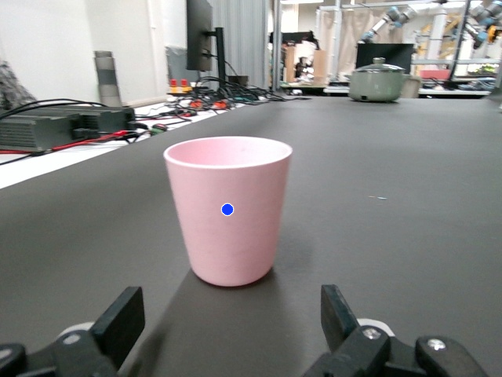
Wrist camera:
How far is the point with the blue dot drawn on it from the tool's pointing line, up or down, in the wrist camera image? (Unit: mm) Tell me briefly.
Target offset 53 millimeters up.
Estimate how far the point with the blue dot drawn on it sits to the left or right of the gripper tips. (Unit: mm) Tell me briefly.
Looks like 4 millimeters to the left.
